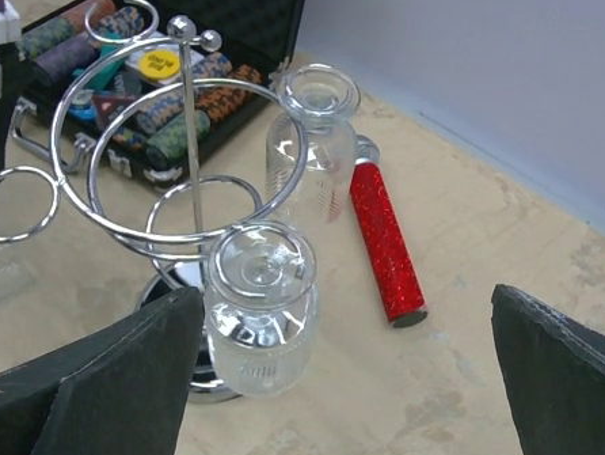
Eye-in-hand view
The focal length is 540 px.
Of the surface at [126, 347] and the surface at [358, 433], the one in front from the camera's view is the surface at [126, 347].
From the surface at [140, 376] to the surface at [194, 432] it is 37 cm.
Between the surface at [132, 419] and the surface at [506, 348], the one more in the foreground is the surface at [132, 419].
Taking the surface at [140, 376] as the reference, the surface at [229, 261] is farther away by 17 cm.
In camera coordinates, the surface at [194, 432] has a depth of 45 cm.
